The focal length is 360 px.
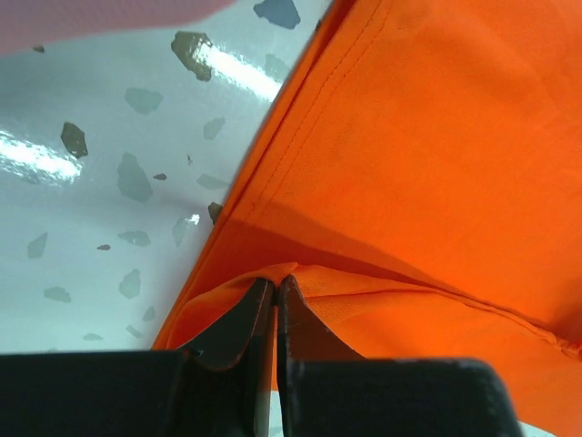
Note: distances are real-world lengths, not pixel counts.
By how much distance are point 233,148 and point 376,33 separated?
0.08 metres

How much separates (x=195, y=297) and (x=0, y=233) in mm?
86

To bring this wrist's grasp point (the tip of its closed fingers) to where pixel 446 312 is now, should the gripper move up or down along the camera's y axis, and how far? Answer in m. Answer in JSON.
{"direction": "down", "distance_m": 0.044}

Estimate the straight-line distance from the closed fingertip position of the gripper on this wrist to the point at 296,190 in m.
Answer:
0.05

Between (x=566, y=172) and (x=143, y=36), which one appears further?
(x=566, y=172)

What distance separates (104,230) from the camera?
0.512 ft

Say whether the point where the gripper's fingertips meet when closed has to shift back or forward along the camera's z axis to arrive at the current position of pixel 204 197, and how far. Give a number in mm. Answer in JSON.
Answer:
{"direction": "forward", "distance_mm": 18}

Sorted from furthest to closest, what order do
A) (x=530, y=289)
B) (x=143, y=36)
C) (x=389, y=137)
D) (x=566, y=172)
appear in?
(x=530, y=289) > (x=566, y=172) > (x=389, y=137) > (x=143, y=36)

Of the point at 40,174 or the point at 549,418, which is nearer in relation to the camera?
the point at 40,174

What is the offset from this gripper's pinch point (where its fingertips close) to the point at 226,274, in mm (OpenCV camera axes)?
(-29, 4, 39)

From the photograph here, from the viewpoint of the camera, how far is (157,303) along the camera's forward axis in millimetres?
182

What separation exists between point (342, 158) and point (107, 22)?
4.50 inches

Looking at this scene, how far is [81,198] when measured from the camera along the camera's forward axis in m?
0.15

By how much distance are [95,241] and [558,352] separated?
42.1 centimetres

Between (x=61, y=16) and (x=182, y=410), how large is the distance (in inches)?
5.56

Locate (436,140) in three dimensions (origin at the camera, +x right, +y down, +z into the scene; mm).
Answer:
(79, -46, 200)

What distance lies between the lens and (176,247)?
0.17 meters

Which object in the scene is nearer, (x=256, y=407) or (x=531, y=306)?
(x=256, y=407)

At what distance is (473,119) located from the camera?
202 millimetres

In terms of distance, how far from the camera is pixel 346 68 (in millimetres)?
163

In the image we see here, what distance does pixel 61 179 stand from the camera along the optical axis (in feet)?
0.46

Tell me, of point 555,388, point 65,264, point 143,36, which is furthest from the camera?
point 555,388

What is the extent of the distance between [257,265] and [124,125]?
94mm

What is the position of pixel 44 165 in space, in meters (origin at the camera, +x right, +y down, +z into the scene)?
(-0.099, -0.022, 0.137)

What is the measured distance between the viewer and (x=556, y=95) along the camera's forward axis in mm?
212

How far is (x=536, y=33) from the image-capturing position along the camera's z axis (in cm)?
18.7

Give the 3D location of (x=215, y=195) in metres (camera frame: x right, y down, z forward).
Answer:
(-0.038, -0.012, 0.168)
